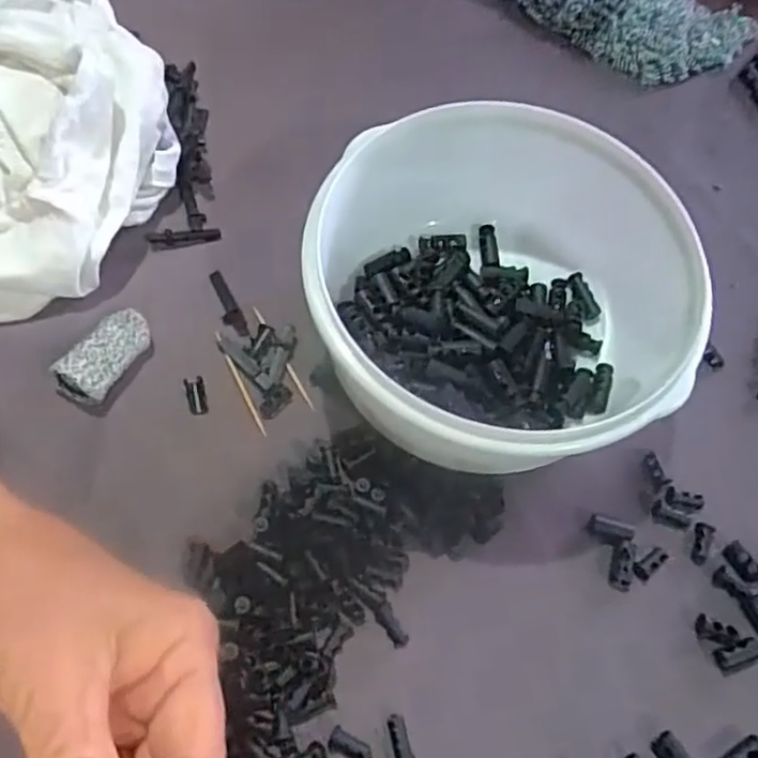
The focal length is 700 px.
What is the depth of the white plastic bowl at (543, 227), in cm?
31.0
